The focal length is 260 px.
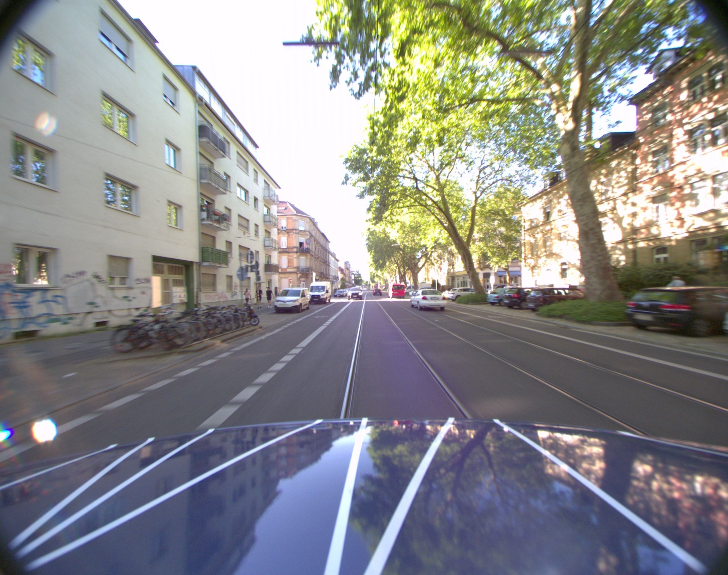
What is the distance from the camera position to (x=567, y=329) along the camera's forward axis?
10233 mm

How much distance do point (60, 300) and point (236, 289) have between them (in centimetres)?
1237

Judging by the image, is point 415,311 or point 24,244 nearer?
point 24,244

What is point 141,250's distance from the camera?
12338mm

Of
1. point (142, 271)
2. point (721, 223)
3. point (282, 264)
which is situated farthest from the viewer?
point (282, 264)

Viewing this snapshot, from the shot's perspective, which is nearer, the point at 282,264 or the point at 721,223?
the point at 721,223

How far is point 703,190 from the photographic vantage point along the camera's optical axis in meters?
15.6

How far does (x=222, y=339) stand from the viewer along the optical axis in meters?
9.03

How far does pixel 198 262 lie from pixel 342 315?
984 cm

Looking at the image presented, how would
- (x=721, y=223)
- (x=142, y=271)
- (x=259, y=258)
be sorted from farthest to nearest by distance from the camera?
(x=259, y=258), (x=721, y=223), (x=142, y=271)

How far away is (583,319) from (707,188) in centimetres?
1466

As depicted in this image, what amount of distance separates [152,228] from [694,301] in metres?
21.4

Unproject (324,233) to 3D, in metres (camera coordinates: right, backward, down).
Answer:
(-10.05, -62.56, -14.01)

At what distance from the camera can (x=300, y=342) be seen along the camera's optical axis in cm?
846

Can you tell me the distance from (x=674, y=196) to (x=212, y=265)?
31712 mm

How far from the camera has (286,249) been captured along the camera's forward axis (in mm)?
46192

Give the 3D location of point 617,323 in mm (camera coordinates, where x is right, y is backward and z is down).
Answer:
(9514, -9655, 1245)

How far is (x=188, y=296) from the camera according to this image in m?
16.0

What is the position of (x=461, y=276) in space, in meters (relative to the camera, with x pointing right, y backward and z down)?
(21.71, -57.58, -3.14)

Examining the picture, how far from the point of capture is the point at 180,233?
14827 millimetres

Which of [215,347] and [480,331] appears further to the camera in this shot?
[480,331]

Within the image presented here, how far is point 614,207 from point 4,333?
3582 cm

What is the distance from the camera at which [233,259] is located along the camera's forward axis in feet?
68.8
